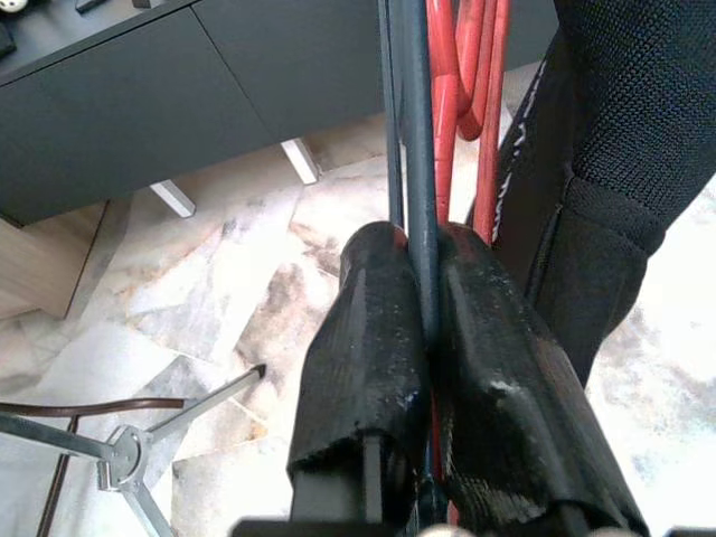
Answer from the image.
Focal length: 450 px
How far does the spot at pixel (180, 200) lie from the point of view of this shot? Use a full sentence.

From where the picture was taken, the spot at pixel (180, 200) is about 122.8 centimetres away.

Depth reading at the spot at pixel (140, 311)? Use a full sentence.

Relative to the camera, the spot at pixel (140, 311) sits at a depth of 115.5 centimetres.

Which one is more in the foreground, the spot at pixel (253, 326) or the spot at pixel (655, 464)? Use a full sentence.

Of the spot at pixel (253, 326) and the spot at pixel (655, 464), the lower depth value goes to the spot at pixel (655, 464).

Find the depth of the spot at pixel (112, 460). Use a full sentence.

The image puts the spot at pixel (112, 460) at a depth of 58.5 centimetres.

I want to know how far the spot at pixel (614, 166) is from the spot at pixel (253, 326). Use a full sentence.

Between the spot at pixel (614, 166) and the spot at pixel (253, 326), the distance is 96.6 centimetres.

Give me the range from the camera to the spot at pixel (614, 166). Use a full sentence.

Along the camera's viewing axis, the spot at pixel (614, 166) is 10.8 centimetres out.

